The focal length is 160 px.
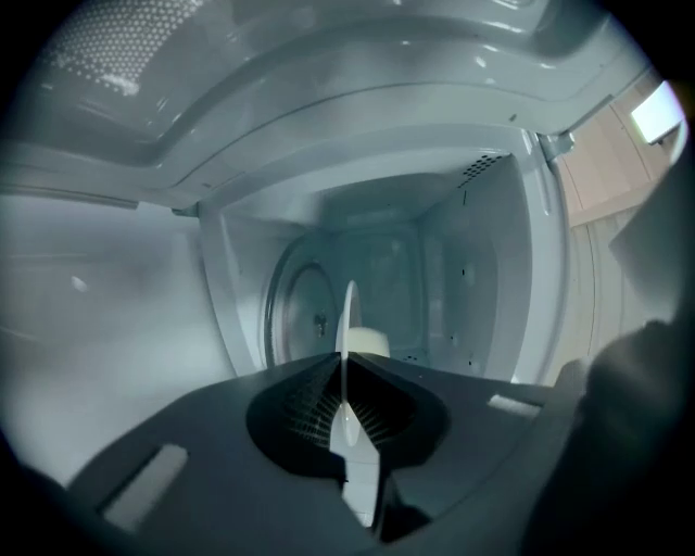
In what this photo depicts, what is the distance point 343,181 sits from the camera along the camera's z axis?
81 millimetres

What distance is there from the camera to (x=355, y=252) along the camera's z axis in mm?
313

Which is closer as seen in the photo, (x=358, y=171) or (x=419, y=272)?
(x=358, y=171)

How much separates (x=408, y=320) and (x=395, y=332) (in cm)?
3.8

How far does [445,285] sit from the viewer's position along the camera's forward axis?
22.6 cm

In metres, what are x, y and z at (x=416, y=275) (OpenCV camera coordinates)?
(0.142, -0.002, 0.307)

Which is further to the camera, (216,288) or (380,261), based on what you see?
(380,261)

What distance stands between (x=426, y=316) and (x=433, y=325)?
2.8 cm

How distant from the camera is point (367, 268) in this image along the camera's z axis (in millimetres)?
317

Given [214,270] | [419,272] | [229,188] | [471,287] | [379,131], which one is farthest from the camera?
[419,272]

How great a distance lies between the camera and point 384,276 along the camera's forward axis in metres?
0.317

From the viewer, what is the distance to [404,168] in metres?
0.071

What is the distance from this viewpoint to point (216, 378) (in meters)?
0.105

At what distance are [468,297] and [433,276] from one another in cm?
9.3

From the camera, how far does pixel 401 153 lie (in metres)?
0.061

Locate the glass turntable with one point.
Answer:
[304, 304]

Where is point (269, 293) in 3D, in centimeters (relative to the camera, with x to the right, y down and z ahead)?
(-5.9, 1.4, 12.4)

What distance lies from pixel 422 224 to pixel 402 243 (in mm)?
55
